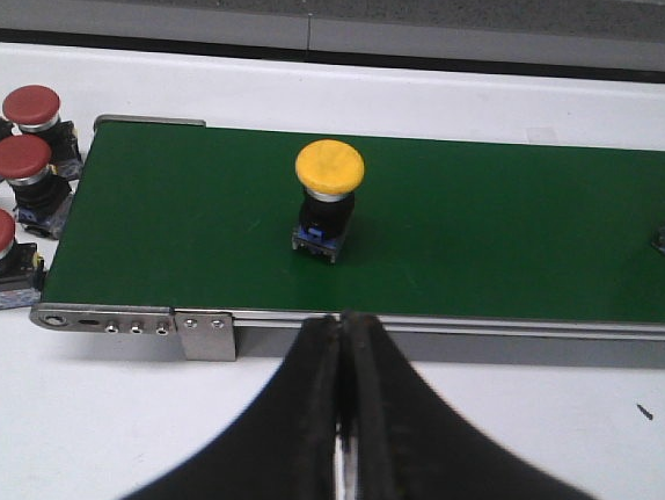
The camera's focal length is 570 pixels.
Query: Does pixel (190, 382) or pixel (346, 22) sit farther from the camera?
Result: I'd go with pixel (346, 22).
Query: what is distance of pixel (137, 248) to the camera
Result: Around 355 mm.
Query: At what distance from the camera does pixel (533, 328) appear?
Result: Around 355 mm.
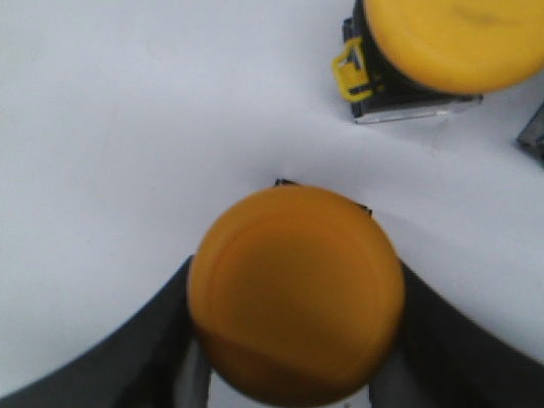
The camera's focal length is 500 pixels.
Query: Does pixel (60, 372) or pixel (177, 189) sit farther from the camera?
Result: I'd go with pixel (177, 189).
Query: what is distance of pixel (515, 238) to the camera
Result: Around 156 mm.
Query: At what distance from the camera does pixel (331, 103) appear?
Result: Around 160 mm.
